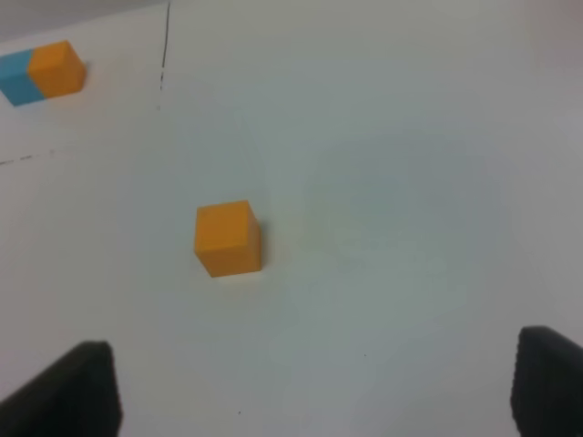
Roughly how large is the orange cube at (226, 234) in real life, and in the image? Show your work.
Actual size ≈ 4.8 cm
Endpoints: (222, 203), (232, 274)
Size in pixels = √((232 − 222)² + (274 − 203)²) = 72 px
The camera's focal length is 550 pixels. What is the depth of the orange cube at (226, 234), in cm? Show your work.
Distance from the camera = focal length × actual size ÷ size in pixels = 550 × 4.8 ÷ 72 = 36.7 cm
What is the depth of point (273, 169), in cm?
42.3
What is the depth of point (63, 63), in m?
0.50
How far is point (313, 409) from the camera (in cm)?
31.0
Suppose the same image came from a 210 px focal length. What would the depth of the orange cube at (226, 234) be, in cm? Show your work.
Distance from the camera = focal length × actual size ÷ size in pixels = 210 × 4.8 ÷ 72 = 14.0 cm
